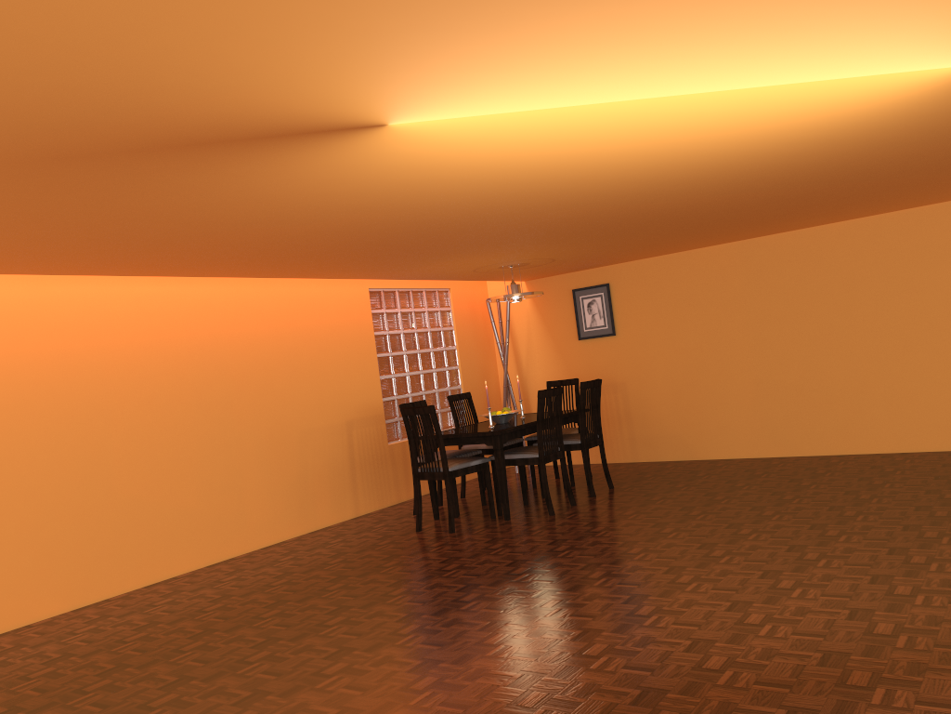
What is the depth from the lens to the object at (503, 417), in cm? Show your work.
Edge pixels: (488, 419), (523, 417)
Real span across the line of sight ≈ 25.2 cm
Span in the image = √((523 - 488)² + (419 - 417)²) = 35 px
Focal length ≈ 820 px
Depth = focal length · real span / span in the image = 820 · 25.2 / 35 = 590.4 cm
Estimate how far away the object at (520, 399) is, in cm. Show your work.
Edge pixels: (518, 375), (522, 418)
Real span across the line of sight ≈ 32.1 cm
Span in the image = √((522 - 518)² + (418 - 375)²) = 43 px
Depth = focal length · real span / span in the image = 820 · 32.1 / 43 = 612.1 cm
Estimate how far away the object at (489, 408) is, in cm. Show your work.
Edge pixels: (484, 380), (492, 429)
Real span across the line of sight ≈ 33.6 cm
Span in the image = √((492 - 484)² + (429 - 380)²) = 50 px
Depth = focal length · real span / span in the image = 820 · 33.6 / 50 = 551.0 cm
